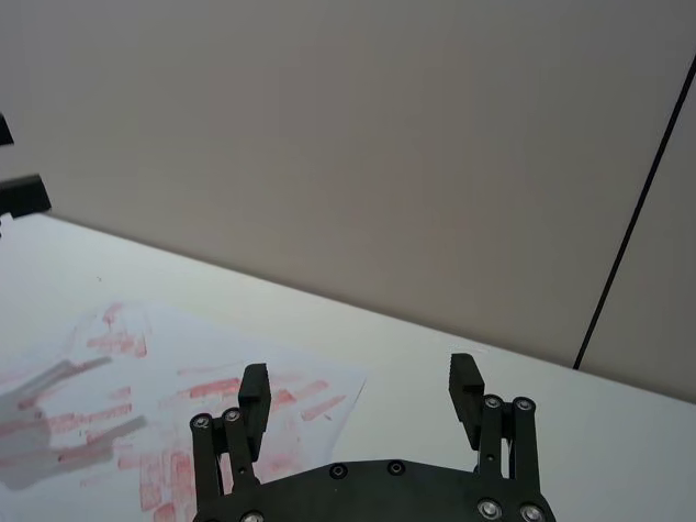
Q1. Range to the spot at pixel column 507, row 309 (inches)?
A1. 17.0 inches

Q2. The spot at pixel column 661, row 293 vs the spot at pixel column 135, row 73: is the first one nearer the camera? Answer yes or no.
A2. yes

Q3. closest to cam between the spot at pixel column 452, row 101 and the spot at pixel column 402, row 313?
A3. the spot at pixel column 452, row 101

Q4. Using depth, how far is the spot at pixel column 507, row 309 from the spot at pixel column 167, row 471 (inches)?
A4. 13.0 inches

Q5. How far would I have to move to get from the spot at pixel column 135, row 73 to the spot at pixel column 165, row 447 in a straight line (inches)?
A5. 15.8 inches

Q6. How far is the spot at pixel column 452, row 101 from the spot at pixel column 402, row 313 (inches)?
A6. 8.8 inches

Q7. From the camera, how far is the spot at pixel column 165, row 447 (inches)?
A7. 12.0 inches

